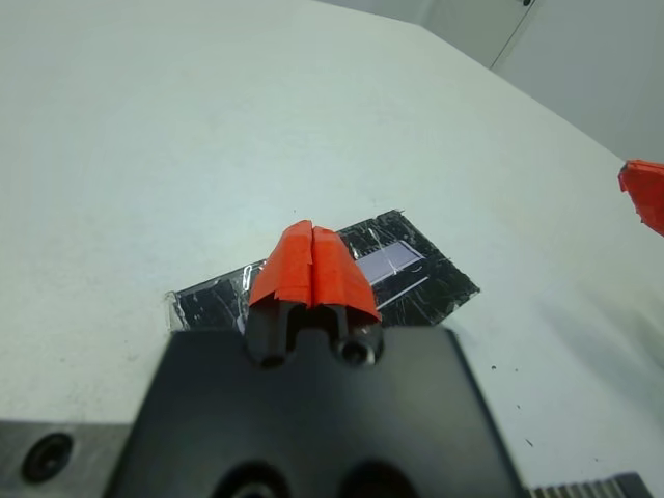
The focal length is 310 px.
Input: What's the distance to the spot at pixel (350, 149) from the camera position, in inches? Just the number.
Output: 9.2
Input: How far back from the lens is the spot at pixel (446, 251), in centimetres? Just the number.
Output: 19.2
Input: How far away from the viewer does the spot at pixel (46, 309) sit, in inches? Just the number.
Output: 4.0
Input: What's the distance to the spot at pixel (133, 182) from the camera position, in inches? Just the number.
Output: 5.8
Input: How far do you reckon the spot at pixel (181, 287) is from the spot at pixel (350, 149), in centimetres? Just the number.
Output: 16.7
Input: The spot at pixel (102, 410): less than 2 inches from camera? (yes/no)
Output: No
